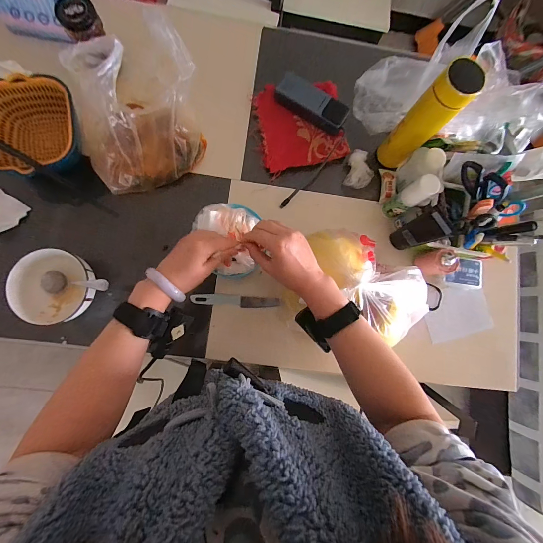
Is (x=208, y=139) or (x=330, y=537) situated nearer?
(x=330, y=537)

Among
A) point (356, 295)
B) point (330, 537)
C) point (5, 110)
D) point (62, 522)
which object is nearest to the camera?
point (330, 537)

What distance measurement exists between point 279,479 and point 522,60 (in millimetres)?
1781

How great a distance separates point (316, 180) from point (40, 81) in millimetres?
559

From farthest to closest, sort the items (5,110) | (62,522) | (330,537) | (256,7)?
1. (256,7)
2. (5,110)
3. (62,522)
4. (330,537)

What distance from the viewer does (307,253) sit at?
383 mm

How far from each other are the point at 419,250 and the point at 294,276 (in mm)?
367

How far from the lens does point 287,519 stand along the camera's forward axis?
159mm

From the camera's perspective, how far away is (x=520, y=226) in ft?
1.597

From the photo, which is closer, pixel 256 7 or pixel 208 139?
pixel 208 139

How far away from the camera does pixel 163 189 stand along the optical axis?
57.9 centimetres

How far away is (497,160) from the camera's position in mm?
482

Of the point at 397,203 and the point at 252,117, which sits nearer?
the point at 397,203

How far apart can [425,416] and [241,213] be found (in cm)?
36.6

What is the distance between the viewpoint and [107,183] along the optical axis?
51.7 centimetres

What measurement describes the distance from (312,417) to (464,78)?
0.513 meters

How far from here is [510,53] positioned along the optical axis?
47.24 inches

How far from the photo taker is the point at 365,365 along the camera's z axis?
345 mm

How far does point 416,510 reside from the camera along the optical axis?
0.546 ft

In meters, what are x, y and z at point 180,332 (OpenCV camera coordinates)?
(-0.127, 0.085, 0.388)

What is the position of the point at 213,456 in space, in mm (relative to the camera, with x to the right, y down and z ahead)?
(-43, 137, 206)

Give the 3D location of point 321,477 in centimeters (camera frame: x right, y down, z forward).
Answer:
(3.5, 14.2, 19.2)

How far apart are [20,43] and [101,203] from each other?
0.544m
